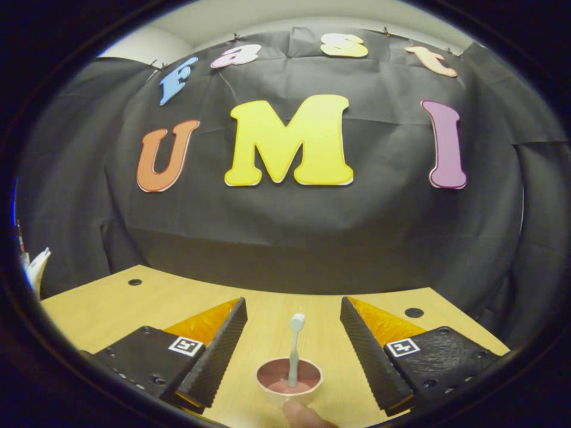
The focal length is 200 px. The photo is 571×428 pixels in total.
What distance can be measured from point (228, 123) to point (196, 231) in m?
0.397

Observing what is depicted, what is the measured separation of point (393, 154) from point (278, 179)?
0.315m

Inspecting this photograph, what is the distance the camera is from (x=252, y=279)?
52.6cm

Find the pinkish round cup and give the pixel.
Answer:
(289, 380)

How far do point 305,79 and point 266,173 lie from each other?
1.323 feet

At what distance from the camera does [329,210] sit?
46.5 centimetres

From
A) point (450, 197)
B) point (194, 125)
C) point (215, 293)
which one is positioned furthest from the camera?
point (194, 125)

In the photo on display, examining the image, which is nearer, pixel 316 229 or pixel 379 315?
pixel 379 315

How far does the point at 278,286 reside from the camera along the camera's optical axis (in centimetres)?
51.9

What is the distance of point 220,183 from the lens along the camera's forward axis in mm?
529

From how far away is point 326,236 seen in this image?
0.468 m

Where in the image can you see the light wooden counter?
(93, 306)

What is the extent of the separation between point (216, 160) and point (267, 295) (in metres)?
0.483

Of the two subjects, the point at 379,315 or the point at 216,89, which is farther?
the point at 216,89

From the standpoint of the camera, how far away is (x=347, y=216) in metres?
0.453

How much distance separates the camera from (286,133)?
1.608 ft

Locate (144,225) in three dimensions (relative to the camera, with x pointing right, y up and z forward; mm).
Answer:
(-540, -44, 578)

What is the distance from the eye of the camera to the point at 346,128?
448 mm

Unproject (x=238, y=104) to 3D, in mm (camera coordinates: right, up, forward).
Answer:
(-163, 417, 525)
